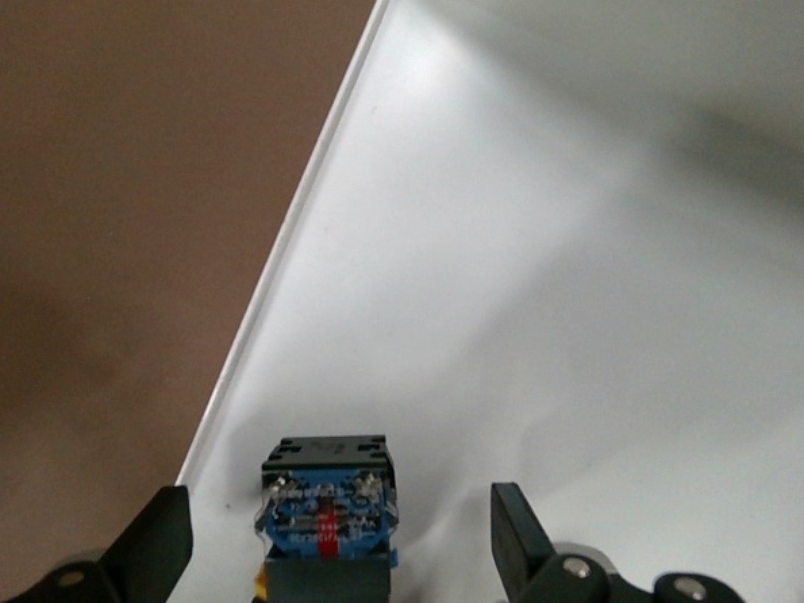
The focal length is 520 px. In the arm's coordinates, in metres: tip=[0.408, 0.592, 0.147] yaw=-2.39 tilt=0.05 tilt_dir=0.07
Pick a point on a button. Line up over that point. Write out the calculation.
Button: pixel (326, 518)
Spot straight below the gripper: (340, 494)
Offset right in the image: about -0.002 m
Offset up in the image: about 0.004 m
Image right, in the arm's axes = (cos(yaw), sin(yaw)) = (cos(-2.39), sin(-2.39)) = (-0.731, -0.683)
Image up, in the arm's axes = (-sin(yaw), cos(yaw)) = (0.683, -0.731)
Move = offset right * image right + offset up * image up = -0.002 * (-0.731, -0.683) + 0.004 * (0.683, -0.731) = (0.004, -0.002) m
Target = tip + move = (0.408, 0.592) + (0.004, -0.002) = (0.412, 0.590) m
Distance to move = sqrt(0.004^2 + (-0.002)^2) = 0.004 m
Lined up already (within 0.02 m)? 0.004 < 0.02, so yes
